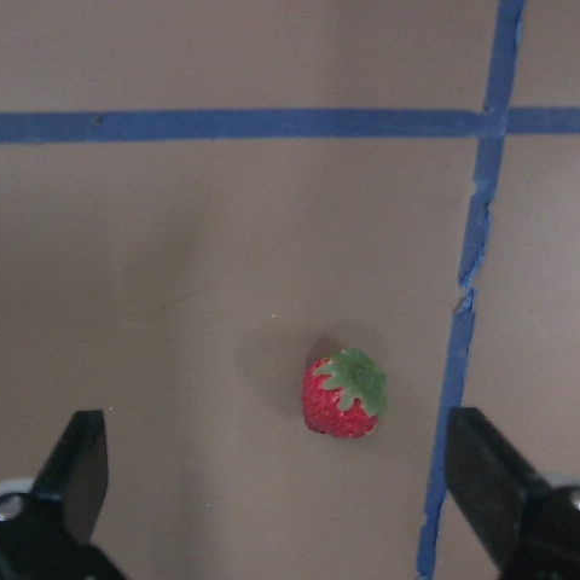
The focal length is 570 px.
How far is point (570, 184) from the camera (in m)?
0.21
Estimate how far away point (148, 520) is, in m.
0.24
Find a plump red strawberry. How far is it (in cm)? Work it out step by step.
Position in the image: (342, 393)
Edges: (344, 349), (344, 436)
Span in the image = 436 - 349 = 87 px
Real span: about 3.2 cm
Distance from the camera = focal length * real span / span in the image = 570 * 3.2 / 87 = 21.0 cm
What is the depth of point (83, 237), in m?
0.20
